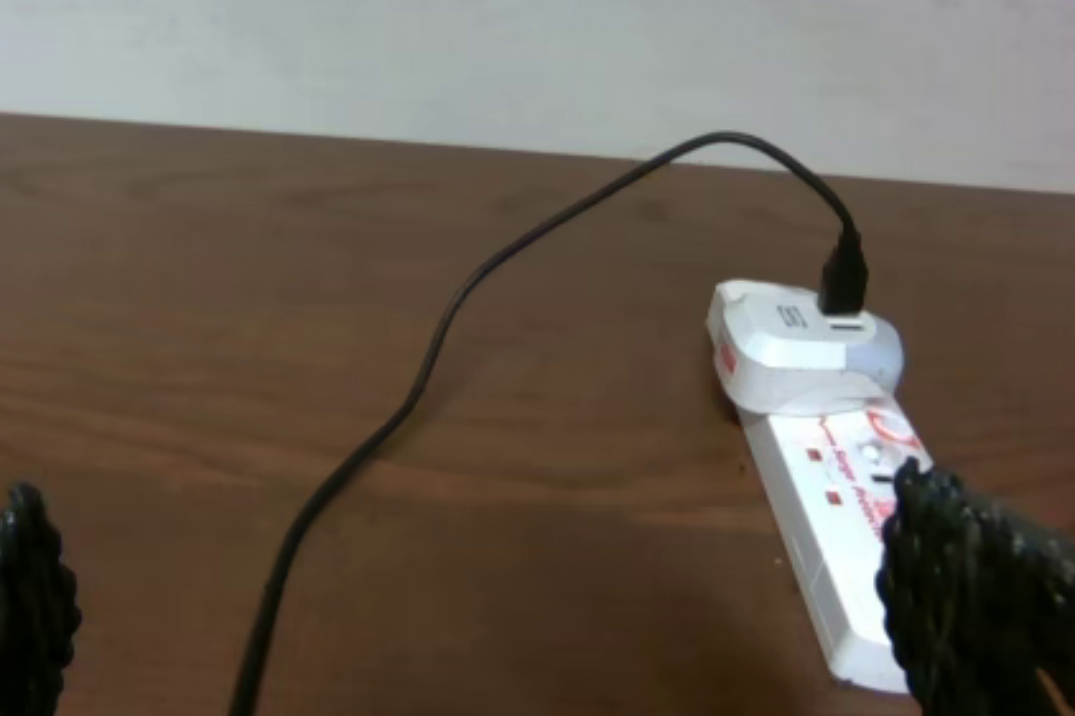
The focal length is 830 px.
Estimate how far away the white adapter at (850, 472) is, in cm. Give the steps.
True size ≈ 6.5 cm
Endpoints: (769, 503), (919, 447)
Apparent size = √((919 - 769)² + (503 - 447)²) = 160 px
Depth = focal length × true size / apparent size = 830 × 6.5 / 160 = 33.7 cm
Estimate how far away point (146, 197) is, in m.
0.527
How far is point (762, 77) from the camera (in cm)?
58.2
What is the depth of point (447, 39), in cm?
58.2
